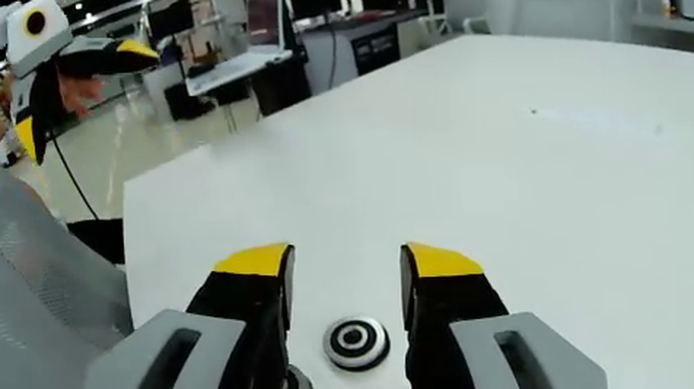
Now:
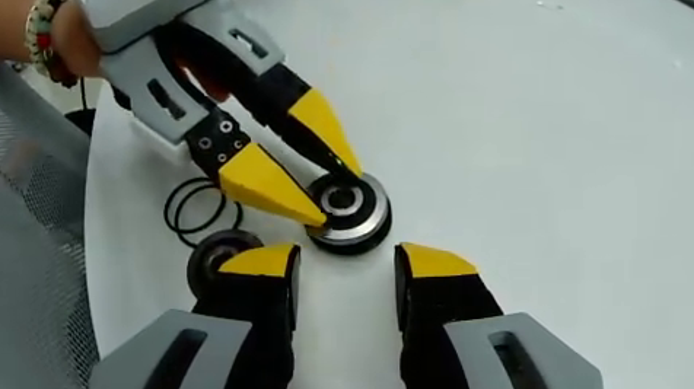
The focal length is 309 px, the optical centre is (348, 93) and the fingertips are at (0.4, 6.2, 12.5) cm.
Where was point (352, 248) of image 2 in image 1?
[361, 368]
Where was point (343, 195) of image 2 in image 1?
[353, 334]
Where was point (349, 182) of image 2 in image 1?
[357, 325]
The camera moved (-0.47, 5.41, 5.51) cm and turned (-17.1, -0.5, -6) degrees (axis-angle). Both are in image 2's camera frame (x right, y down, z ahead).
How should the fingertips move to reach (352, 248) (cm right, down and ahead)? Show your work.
Same point in image 1: (361, 368)
Lens distortion: too large to triangulate
Estimated depth ≈ 12.8 cm
Right of the camera ≈ 0.2 cm
Down from the camera ≈ 7.0 cm
Offset = (right, down, depth) - fingertips = (0.2, 7.0, 12.8) - (0.4, 6.2, 12.5) = (-0.2, 0.8, 0.3) cm
Between the fingers? yes
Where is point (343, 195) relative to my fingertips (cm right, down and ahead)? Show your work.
Same point in image 1: (353, 334)
Lens distortion: too large to triangulate
Estimated depth ≈ 14.0 cm
Right of the camera ≈ -0.2 cm
Down from the camera ≈ 4.8 cm
Offset = (right, down, depth) - fingertips = (-0.2, 4.8, 14.0) - (0.4, 6.2, 12.5) = (-0.6, -1.4, 1.5) cm
Between the fingers? maybe
